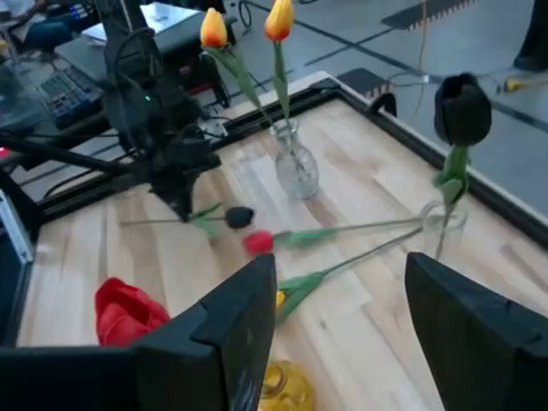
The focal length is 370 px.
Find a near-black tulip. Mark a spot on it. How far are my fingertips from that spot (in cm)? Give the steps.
Where the fingertips would meet: pixel (342, 269), depth: about 10.9 cm
Near-black tulip: pixel (462, 118), depth: about 21.5 cm
Forward = object depth - fingertip depth = 21.5 - 10.9 = 10.6 cm
Right of the fingertips: about 8.1 cm
Down from the fingertips: about -7.0 cm
Total distance = sqrt(forward^2 + right^2 + down^2) = sqrt(10.6^2 + 8.1^2 + (-7.0)^2) = 15.1 cm
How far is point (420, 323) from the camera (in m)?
0.095
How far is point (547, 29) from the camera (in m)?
2.417
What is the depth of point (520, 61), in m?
2.585
